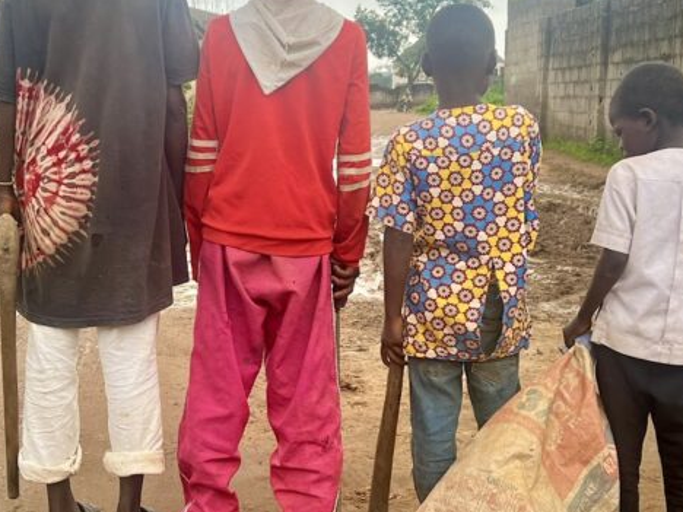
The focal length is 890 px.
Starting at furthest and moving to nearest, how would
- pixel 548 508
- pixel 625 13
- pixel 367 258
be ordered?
pixel 625 13 > pixel 367 258 > pixel 548 508

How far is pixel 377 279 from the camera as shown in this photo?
6693 millimetres

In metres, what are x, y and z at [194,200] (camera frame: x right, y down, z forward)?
(-0.41, -0.15, 2.44)

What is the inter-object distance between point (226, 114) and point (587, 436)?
1.24 m

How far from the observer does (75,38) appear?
227 cm

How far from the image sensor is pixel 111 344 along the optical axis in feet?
7.91

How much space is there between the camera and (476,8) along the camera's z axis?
7.38ft

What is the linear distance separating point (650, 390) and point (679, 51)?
9.88 m

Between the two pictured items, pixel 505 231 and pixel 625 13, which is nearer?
pixel 505 231

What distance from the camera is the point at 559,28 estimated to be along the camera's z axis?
1616 centimetres

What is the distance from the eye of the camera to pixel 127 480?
96.7 inches

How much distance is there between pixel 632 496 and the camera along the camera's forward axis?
2.46 metres

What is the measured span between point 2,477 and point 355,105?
1.82 m

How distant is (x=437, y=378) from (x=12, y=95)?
139 cm

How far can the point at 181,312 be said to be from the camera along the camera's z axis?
5.58 meters

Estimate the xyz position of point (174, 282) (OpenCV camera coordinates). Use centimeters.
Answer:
(-49, 8, 256)

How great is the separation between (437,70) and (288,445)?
1095 mm

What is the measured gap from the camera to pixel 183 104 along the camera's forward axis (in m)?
2.46

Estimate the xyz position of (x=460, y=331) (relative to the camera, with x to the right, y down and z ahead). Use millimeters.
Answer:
(311, 199, 2391)

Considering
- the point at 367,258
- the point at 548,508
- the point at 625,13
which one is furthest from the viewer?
the point at 625,13

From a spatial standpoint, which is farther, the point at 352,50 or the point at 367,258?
the point at 367,258

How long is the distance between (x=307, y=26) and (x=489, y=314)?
35.7 inches

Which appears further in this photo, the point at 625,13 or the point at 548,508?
the point at 625,13
